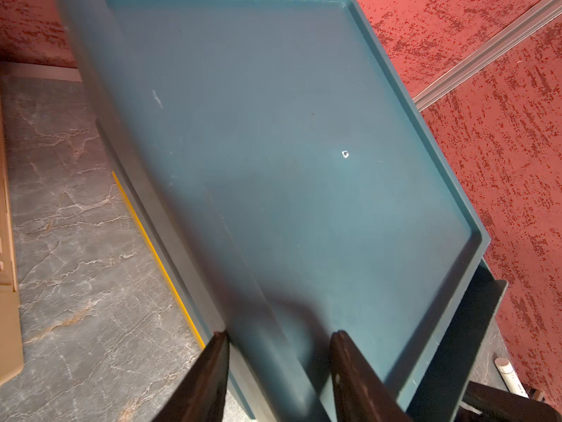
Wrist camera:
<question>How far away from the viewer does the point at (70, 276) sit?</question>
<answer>Roughly 234 millimetres.</answer>
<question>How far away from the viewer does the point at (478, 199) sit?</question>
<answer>Roughly 607 millimetres.</answer>
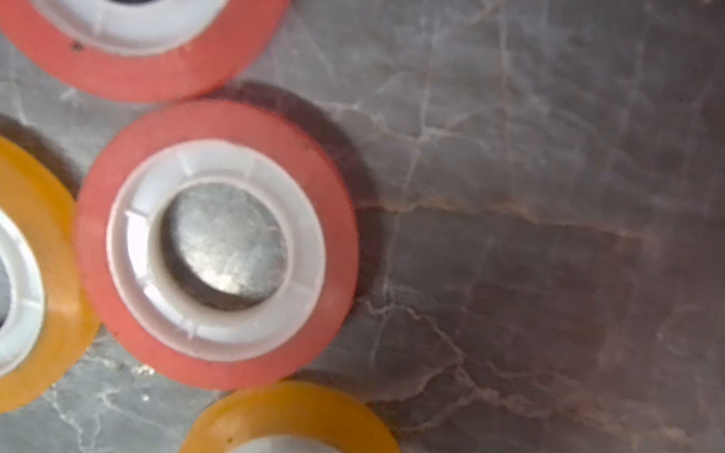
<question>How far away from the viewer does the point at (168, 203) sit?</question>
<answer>Roughly 90 millimetres.</answer>
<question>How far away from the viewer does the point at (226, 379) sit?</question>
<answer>Roughly 96 millimetres.</answer>
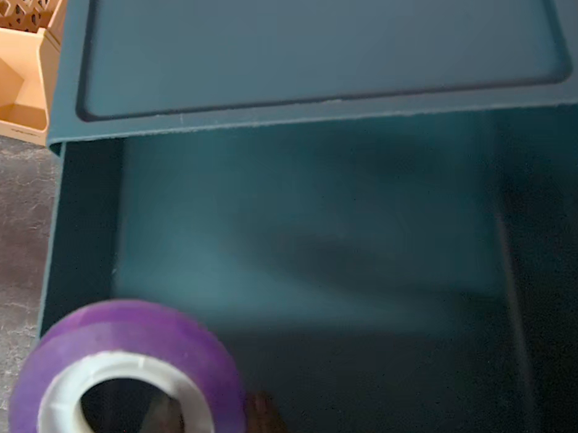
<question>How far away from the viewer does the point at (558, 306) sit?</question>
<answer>Roughly 169 millimetres.</answer>
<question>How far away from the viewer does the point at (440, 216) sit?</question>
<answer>Roughly 201 millimetres.</answer>
